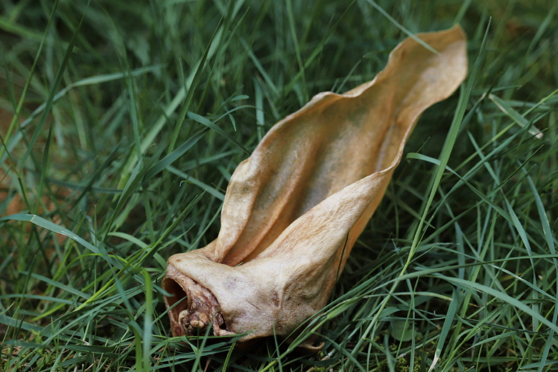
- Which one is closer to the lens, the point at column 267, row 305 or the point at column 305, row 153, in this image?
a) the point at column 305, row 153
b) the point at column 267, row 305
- b)
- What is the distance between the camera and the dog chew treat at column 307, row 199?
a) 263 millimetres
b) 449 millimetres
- a)
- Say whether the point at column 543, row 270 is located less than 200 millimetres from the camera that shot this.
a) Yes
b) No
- b)
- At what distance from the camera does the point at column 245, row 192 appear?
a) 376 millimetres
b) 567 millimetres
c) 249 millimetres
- c)
